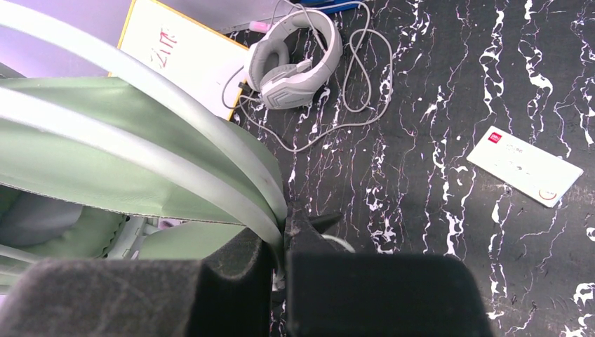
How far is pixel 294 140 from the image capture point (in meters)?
0.657

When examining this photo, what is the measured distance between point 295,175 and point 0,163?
1.849ft

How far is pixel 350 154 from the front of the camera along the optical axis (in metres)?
0.573

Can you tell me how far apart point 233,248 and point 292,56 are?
65.7 cm

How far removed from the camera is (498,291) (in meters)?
0.416

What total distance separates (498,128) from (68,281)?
0.514 m

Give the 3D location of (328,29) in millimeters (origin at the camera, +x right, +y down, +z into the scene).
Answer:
(57, -272, 579)

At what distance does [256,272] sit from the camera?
0.224 feet

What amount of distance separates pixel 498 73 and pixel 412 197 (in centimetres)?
22.2

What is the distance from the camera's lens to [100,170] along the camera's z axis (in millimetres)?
91

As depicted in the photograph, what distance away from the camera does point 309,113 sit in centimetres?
63.9

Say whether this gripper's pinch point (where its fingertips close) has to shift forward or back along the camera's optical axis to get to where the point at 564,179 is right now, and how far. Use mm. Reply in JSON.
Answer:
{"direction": "forward", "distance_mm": 212}

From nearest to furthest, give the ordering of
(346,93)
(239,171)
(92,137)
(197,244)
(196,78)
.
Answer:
(92,137)
(239,171)
(197,244)
(346,93)
(196,78)

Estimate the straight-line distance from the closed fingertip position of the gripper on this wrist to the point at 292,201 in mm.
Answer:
486

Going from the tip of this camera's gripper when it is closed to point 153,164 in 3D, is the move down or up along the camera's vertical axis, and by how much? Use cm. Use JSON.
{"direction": "up", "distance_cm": 2.0}

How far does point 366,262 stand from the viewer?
34 mm

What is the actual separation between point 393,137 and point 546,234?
251 millimetres

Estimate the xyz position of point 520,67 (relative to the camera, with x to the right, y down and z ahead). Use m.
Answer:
(0.315, -0.148, 0.425)

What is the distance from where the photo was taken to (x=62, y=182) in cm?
9.2

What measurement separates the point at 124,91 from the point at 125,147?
0.022m

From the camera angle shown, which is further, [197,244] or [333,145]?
[333,145]

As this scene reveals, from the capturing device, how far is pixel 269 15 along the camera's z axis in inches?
28.69

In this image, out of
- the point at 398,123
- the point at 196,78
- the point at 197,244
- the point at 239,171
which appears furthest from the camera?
the point at 196,78

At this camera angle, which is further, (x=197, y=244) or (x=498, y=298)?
(x=498, y=298)

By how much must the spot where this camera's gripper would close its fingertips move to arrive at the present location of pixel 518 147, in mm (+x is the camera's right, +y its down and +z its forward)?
(293, -49, 241)

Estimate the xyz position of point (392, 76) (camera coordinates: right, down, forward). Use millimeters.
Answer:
(168, -169, 537)

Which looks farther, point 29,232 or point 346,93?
point 346,93
